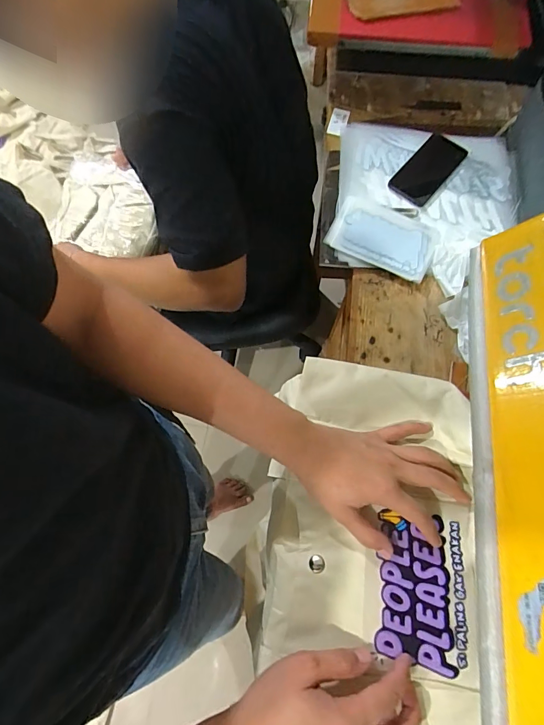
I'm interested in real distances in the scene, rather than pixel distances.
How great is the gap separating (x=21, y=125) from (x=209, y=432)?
172.8cm

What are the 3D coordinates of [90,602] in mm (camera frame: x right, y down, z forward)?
(-138, 183, 297)

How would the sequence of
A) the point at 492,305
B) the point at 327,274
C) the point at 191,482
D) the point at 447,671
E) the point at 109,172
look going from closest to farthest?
the point at 492,305 < the point at 447,671 < the point at 191,482 < the point at 109,172 < the point at 327,274

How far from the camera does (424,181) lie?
675mm

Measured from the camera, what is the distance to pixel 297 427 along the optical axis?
1.151ft

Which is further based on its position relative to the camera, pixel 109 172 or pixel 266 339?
pixel 266 339

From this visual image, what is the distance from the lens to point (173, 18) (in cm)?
52.6

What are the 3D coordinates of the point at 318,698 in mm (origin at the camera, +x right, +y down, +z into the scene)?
(35, 250, 289)

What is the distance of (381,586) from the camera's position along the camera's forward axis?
0.346m

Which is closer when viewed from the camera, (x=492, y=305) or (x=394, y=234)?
(x=492, y=305)

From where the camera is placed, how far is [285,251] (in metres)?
0.879

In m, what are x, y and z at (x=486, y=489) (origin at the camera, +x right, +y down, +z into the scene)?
(0.091, 0.054, 0.165)

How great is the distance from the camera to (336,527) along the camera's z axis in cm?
37.2

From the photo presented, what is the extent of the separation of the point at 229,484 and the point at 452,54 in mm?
1190

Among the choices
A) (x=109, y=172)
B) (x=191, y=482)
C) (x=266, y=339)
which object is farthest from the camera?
(x=266, y=339)

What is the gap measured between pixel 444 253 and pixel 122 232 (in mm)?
591

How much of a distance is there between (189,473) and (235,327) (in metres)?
0.601

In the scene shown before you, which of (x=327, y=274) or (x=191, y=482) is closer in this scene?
(x=191, y=482)

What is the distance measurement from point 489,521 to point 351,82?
2.841ft

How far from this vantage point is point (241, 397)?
0.344 metres

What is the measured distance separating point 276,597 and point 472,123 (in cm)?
88.2

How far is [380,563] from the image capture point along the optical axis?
1.161ft

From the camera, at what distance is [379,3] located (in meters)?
0.746
